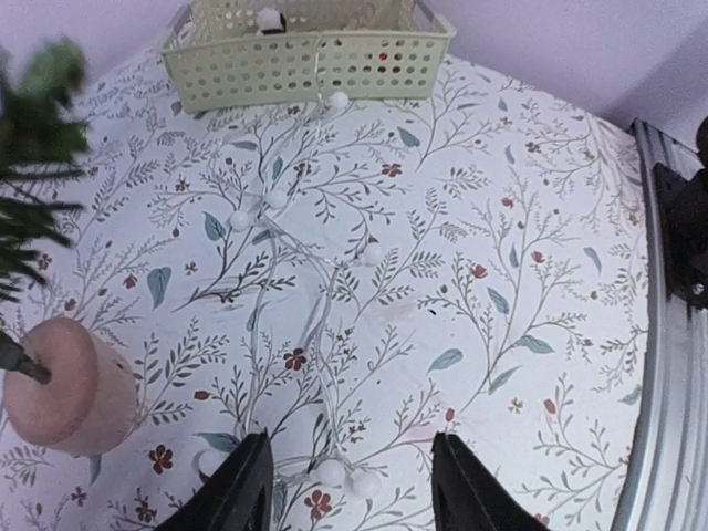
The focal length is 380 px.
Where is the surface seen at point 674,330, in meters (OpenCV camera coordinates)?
(0.280, 0.060, 0.239)

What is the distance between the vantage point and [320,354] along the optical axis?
0.745 ft

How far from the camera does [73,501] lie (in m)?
0.159

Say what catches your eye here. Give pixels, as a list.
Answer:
- light string [321, 332]

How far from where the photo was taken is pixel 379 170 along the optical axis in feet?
1.036

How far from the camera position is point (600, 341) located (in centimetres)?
23.6

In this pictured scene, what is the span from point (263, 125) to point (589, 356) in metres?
0.346

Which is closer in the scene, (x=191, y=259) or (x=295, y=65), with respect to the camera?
(x=191, y=259)

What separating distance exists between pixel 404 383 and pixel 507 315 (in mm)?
89

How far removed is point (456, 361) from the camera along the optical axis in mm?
227

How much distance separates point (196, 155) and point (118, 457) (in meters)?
0.260

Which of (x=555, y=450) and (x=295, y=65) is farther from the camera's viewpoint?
(x=295, y=65)

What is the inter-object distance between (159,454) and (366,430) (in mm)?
125

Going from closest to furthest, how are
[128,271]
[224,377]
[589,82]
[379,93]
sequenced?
[224,377]
[128,271]
[379,93]
[589,82]

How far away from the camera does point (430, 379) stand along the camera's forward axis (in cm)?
22.0

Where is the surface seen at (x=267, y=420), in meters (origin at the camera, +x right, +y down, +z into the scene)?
(-0.049, 0.093, 0.202)

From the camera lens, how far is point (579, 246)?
28.4cm

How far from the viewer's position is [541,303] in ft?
0.827
